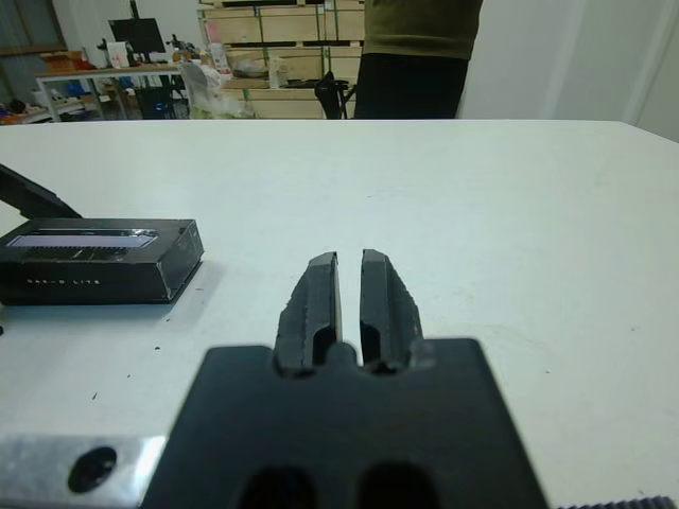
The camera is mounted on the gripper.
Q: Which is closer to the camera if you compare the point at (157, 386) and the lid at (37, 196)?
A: the point at (157, 386)
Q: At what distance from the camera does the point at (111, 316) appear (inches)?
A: 7 inches
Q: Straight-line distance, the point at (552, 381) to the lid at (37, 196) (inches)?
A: 13 inches
